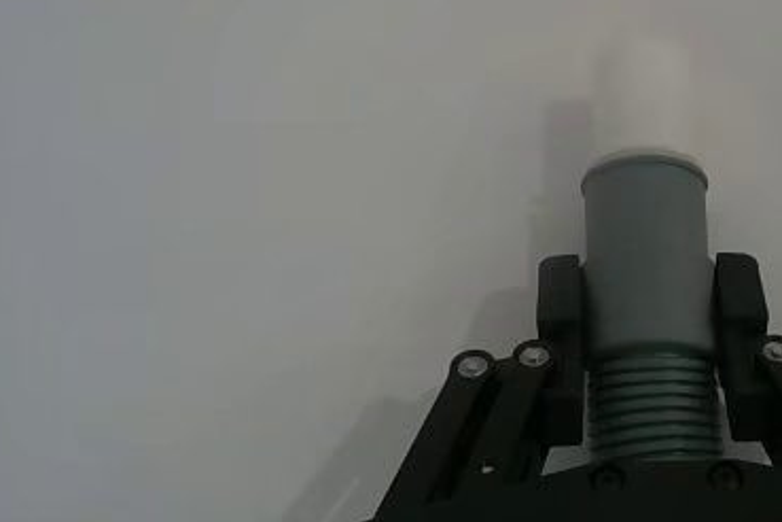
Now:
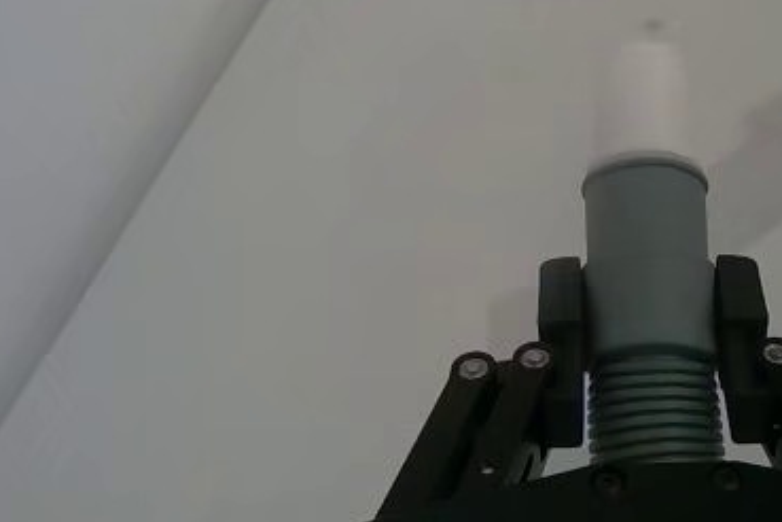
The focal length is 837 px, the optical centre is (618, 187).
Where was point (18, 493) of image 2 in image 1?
out of view
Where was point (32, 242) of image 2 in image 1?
out of view
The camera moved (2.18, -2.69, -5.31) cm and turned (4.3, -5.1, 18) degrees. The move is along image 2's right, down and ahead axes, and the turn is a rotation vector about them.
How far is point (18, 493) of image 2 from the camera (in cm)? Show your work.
Same point in image 1: out of view, so can't triangulate
Depth by eye ~ 22.7 cm
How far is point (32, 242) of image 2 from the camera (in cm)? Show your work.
Same point in image 1: out of view, so can't triangulate
Depth by eye ~ 29.3 cm
